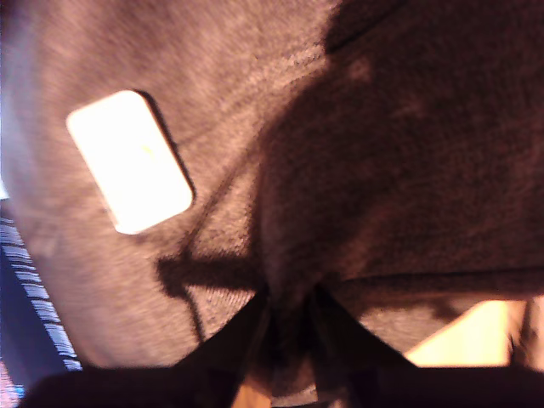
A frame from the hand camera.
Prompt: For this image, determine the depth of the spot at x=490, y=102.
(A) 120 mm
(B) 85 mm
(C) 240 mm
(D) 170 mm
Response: A

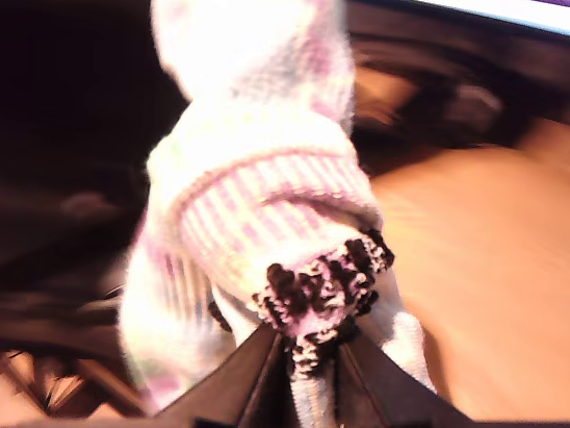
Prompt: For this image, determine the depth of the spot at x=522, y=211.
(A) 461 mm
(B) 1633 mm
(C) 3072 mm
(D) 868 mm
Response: A

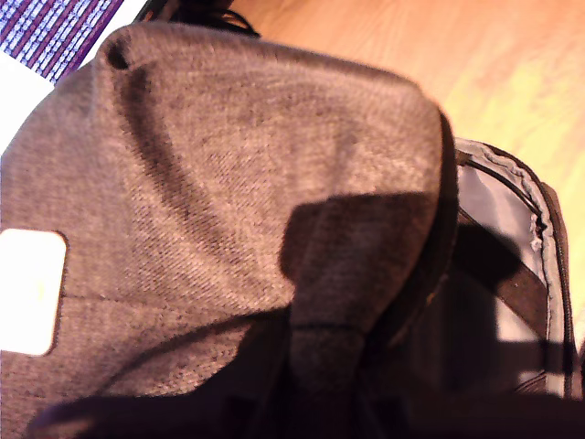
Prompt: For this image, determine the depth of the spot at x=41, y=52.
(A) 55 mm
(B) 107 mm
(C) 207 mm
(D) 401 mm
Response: D

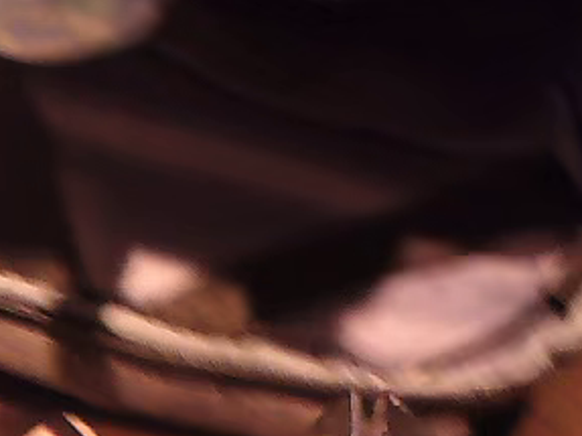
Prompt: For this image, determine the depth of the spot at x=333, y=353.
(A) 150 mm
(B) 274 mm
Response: B

